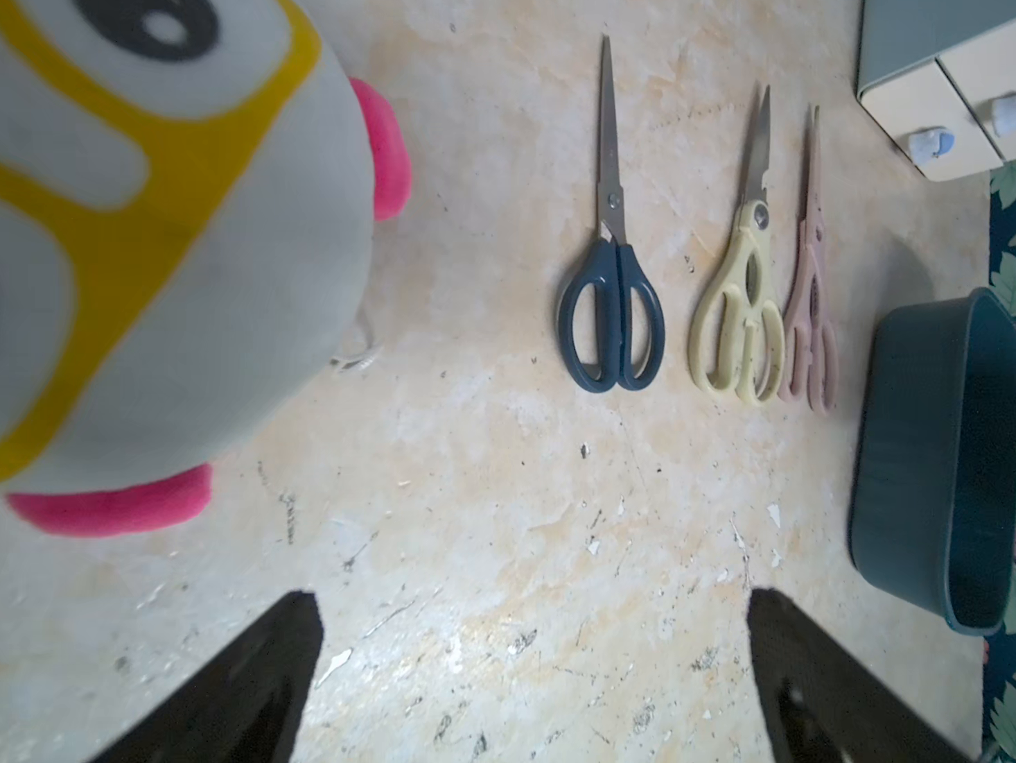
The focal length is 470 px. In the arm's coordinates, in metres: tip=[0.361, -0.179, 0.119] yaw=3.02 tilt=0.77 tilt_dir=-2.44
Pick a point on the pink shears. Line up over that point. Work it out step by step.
Pink shears: at (810, 335)
Going straight down, the gripper lands at: (396, 507)
Error right in the image ~ 0.289 m
Error up in the image ~ 0.077 m
Image right, in the arm's axes = (cos(yaw), sin(yaw)) = (cos(3.02), sin(3.02)) = (-0.993, 0.121)
Image up, in the arm's axes = (-sin(yaw), cos(yaw)) = (-0.121, -0.993)
Move = error right * image right + error up * image up = 0.289 * (-0.993, 0.121) + 0.077 * (-0.121, -0.993) = (-0.296, -0.041) m
Goal = tip + move = (0.361, -0.179) + (-0.296, -0.041) = (0.065, -0.220) m
Length of the move = sqrt((-0.296)**2 + (-0.041)**2) = 0.299 m
Already lined up (within 0.02 m)? 0.299 >= 0.02, so no
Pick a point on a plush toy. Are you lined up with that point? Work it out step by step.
Plush toy: at (114, 218)
Going straight down, the gripper lands at: (396, 507)
Error right in the image ~ -0.071 m
Error up in the image ~ 0.070 m
Image right, in the arm's axes = (cos(yaw), sin(yaw)) = (cos(3.02), sin(3.02)) = (-0.993, 0.121)
Image up, in the arm's axes = (-sin(yaw), cos(yaw)) = (-0.121, -0.993)
Move = error right * image right + error up * image up = -0.071 * (-0.993, 0.121) + 0.070 * (-0.121, -0.993) = (0.062, -0.078) m
Goal = tip + move = (0.361, -0.179) + (0.062, -0.078) = (0.423, -0.257) m
Length of the move = sqrt(0.062**2 + (-0.078)**2) = 0.100 m
Lined up (within 0.02 m)? 0.100 >= 0.02, so no
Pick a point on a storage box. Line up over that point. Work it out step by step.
Storage box: at (921, 436)
Going straight down, the gripper lands at: (396, 507)
Error right in the image ~ 0.368 m
Error up in the image ~ 0.007 m
Image right, in the arm's axes = (cos(yaw), sin(yaw)) = (cos(3.02), sin(3.02)) = (-0.993, 0.121)
Image up, in the arm's axes = (-sin(yaw), cos(yaw)) = (-0.121, -0.993)
Move = error right * image right + error up * image up = 0.368 * (-0.993, 0.121) + 0.007 * (-0.121, -0.993) = (-0.366, 0.038) m
Goal = tip + move = (0.361, -0.179) + (-0.366, 0.038) = (-0.005, -0.141) m
Length of the move = sqrt((-0.366)**2 + 0.038**2) = 0.368 m
Already lined up (within 0.02 m)? 0.368 >= 0.02, so no
